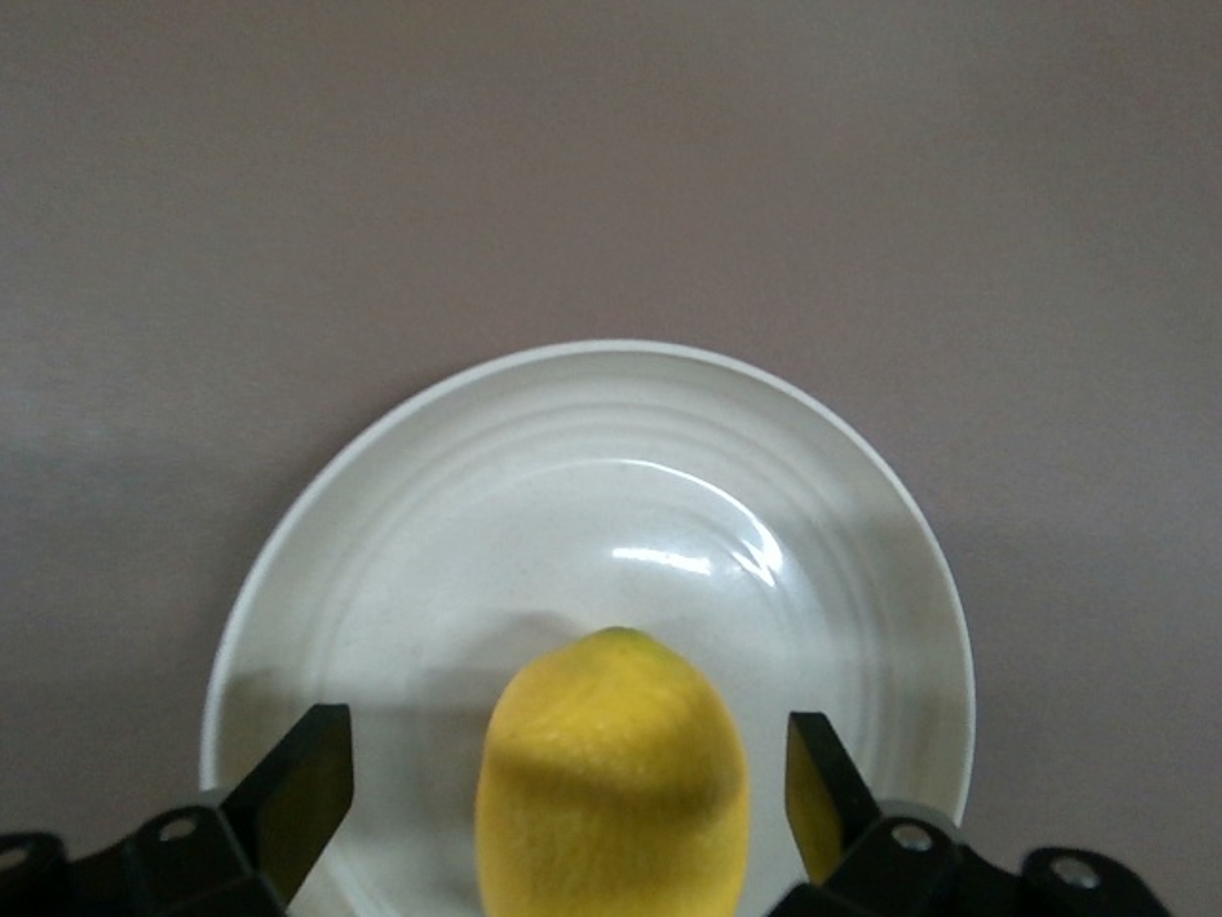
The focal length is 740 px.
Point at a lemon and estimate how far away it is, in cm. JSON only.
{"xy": [611, 784], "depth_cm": 14.7}
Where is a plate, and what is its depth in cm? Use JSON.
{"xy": [575, 440], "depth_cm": 19.8}
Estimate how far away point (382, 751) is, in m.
0.183
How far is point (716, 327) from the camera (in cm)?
21.9
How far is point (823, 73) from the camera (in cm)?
23.0
